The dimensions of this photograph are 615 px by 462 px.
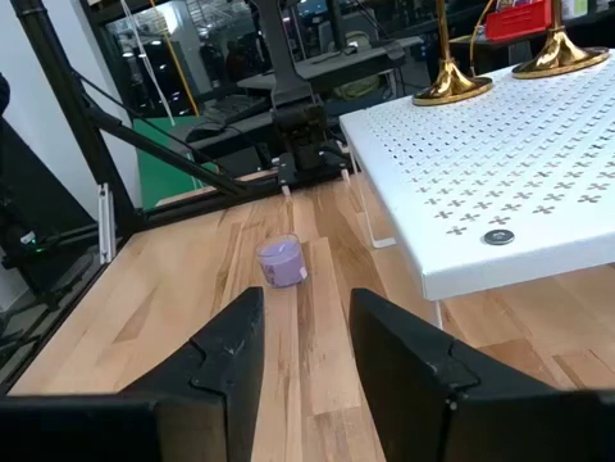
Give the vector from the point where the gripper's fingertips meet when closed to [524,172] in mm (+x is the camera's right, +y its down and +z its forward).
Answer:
(96, -45, 86)

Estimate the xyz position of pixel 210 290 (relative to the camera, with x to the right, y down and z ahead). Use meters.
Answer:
(-0.120, 0.073, 0.503)

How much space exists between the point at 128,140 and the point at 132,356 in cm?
43.4

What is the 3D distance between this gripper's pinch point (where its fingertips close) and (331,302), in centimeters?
31.5

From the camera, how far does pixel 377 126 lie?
0.345m

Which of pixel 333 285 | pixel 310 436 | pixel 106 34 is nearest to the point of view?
pixel 310 436

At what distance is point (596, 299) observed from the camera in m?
0.333

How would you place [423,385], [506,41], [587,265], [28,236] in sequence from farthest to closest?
[506,41] > [28,236] > [587,265] > [423,385]

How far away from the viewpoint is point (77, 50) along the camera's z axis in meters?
3.246

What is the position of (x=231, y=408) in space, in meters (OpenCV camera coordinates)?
(-0.011, 0.026, 0.060)

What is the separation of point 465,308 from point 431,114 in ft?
0.533

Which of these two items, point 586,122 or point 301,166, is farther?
point 301,166

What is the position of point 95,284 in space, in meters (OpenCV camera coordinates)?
(-0.329, 0.082, 0.617)

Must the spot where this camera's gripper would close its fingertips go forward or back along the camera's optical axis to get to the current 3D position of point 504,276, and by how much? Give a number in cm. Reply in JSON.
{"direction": "forward", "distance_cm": 3.8}

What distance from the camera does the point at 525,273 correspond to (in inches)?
5.79

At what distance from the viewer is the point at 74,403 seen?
0.033 metres

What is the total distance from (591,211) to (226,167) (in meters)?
0.985

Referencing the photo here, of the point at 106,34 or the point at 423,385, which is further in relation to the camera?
the point at 106,34

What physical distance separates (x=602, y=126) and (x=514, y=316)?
6.62 inches

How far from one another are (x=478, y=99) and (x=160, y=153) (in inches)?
22.24

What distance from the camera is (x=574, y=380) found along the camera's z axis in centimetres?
27.5

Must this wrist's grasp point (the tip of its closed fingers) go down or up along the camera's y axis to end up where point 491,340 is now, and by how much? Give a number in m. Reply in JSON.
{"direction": "down", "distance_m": 0.063}

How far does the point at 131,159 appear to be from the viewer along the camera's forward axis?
3477mm

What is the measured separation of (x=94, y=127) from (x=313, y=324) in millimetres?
557

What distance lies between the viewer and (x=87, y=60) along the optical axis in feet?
10.777

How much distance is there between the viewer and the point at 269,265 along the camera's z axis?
1.489 ft

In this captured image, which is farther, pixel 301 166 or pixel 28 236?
pixel 28 236
